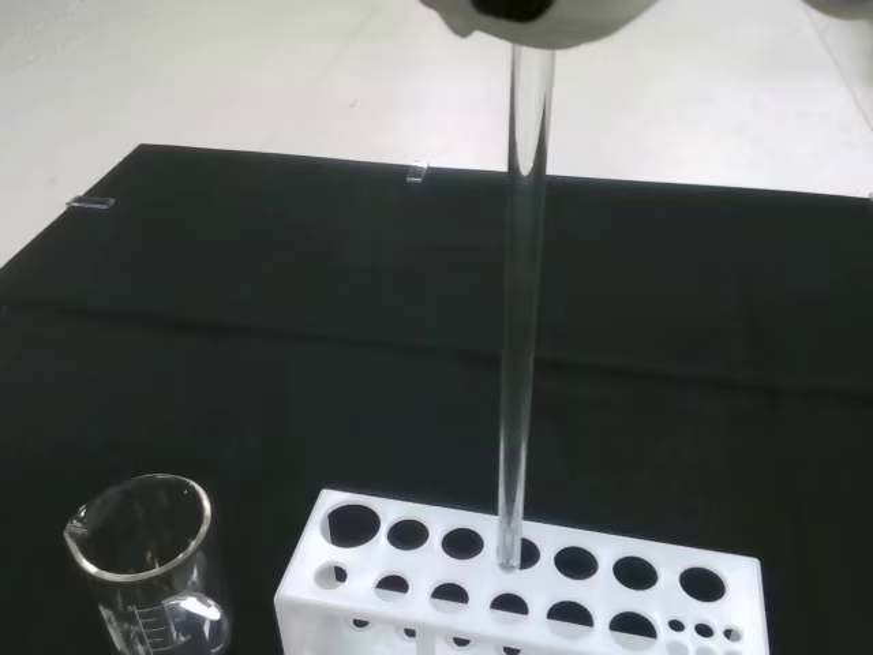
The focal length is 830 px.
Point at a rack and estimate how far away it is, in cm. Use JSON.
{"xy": [519, 579], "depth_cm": 41.2}
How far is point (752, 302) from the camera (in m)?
0.739
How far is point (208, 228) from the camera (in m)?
0.849
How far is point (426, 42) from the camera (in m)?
1.318
